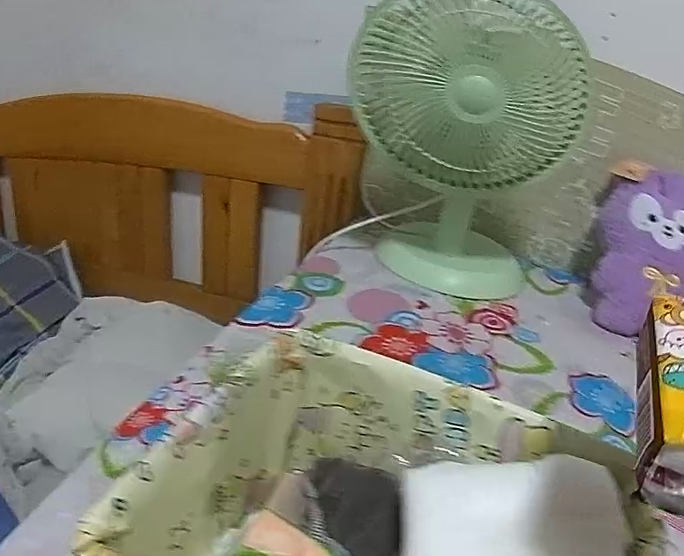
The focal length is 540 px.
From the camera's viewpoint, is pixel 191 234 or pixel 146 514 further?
pixel 191 234

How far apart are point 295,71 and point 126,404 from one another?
1.606 feet

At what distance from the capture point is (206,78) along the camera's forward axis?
2.474 ft

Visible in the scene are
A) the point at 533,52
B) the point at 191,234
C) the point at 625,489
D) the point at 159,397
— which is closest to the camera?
the point at 625,489

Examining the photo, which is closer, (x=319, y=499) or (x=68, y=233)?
(x=319, y=499)

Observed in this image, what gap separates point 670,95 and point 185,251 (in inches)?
29.39

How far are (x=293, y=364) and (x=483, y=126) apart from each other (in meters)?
0.298

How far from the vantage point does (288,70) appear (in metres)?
0.714

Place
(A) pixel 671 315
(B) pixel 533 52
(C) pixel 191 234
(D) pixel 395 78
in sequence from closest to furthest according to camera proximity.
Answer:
1. (A) pixel 671 315
2. (B) pixel 533 52
3. (D) pixel 395 78
4. (C) pixel 191 234

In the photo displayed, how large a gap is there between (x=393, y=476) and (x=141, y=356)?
0.387m

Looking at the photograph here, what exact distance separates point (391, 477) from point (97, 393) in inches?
14.26

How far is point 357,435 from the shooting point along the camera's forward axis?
10.36 inches

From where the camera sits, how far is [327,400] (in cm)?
26.5

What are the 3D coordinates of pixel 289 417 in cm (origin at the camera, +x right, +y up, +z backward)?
(-2.6, -6.8, -26.1)

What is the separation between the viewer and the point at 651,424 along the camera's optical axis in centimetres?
12.3

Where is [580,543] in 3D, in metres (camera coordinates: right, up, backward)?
(0.091, -0.094, -0.171)

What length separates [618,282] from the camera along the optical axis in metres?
0.544

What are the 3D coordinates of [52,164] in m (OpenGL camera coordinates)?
(-0.506, 0.230, -0.865)

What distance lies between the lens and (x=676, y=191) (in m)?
0.567

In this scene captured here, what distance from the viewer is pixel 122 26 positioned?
0.759 metres

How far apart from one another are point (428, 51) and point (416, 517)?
0.381m

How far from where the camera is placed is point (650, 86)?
57.0 cm

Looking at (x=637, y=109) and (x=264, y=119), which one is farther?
(x=264, y=119)
